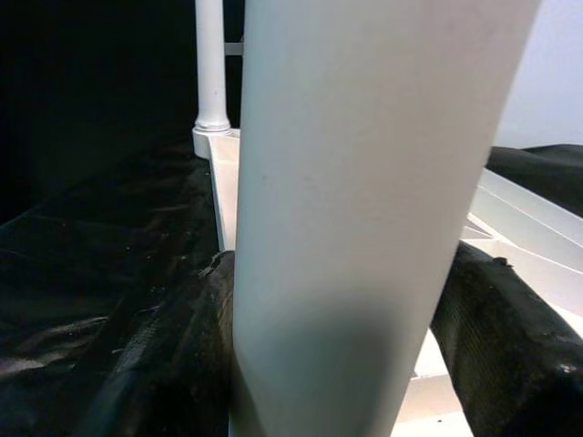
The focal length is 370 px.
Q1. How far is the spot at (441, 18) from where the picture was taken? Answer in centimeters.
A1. 5.0

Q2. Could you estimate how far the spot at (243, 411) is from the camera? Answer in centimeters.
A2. 7.6

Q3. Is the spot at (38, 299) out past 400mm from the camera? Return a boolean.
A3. false

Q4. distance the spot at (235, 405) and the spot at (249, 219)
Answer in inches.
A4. 1.6

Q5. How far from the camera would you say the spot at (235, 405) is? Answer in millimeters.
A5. 77

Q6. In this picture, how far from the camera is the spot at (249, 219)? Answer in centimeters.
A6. 6.6

